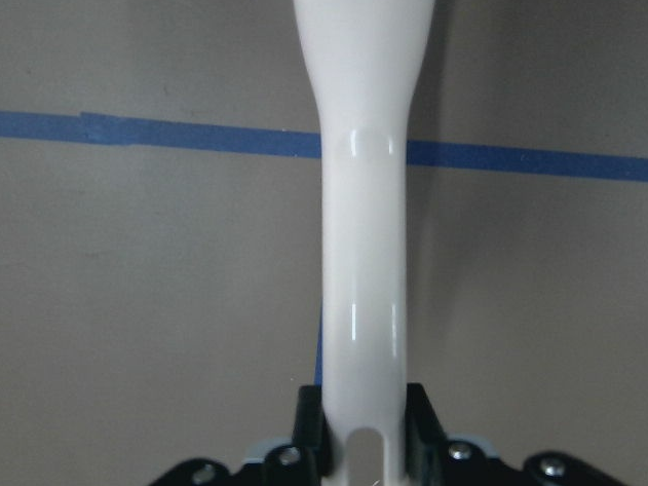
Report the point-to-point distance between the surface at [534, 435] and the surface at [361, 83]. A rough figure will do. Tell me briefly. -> Straight line: 214 millimeters.
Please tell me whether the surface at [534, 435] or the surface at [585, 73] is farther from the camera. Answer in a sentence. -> It would be the surface at [534, 435].
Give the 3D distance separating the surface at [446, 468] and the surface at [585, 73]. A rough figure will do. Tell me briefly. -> About 155 millimeters.
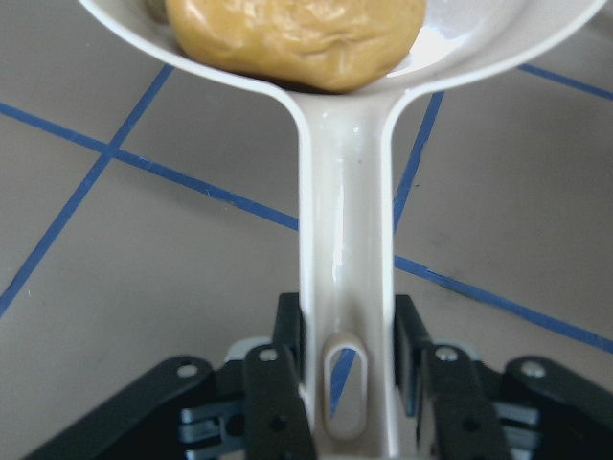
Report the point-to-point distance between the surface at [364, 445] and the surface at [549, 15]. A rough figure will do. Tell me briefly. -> Straight line: 166 millimeters.
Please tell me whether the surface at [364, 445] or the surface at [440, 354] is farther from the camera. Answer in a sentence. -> It would be the surface at [364, 445].
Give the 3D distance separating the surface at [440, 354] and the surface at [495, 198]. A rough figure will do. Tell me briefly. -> About 326 millimeters.
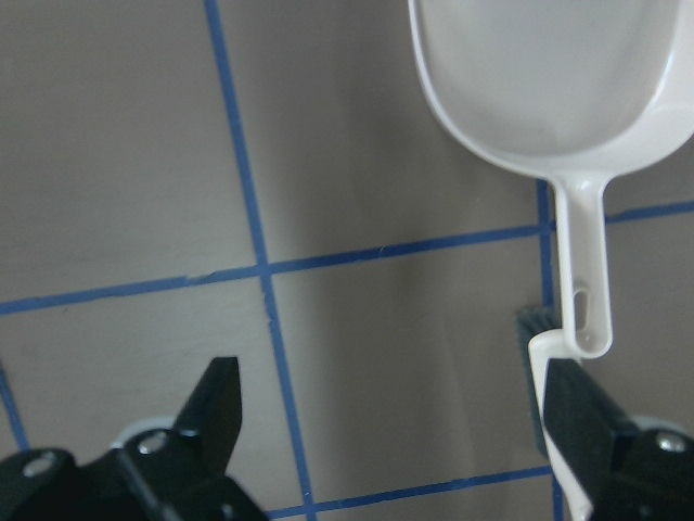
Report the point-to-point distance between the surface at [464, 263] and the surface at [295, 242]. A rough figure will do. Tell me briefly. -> Straight line: 148 millimeters.
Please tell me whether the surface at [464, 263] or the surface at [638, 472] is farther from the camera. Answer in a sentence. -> It would be the surface at [464, 263].
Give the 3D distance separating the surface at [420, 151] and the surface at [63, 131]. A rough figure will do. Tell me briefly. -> About 289 millimeters.
